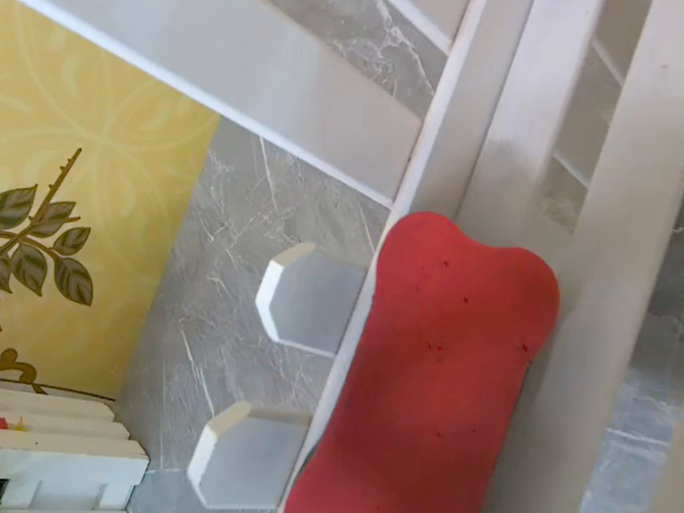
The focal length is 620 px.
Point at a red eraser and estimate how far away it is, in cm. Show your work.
Location: (389, 490)
Edges: (343, 387), (500, 445)
Size in pixels = √((500 - 343)² + (445 - 387)²) = 167 px
Actual size ≈ 3.3 cm
Distance = focal length × actual size / size in pixels = 620 × 3.3 / 167 = 12.3 cm
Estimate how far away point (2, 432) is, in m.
0.39
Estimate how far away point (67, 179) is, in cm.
49.5
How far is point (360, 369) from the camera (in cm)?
12.9
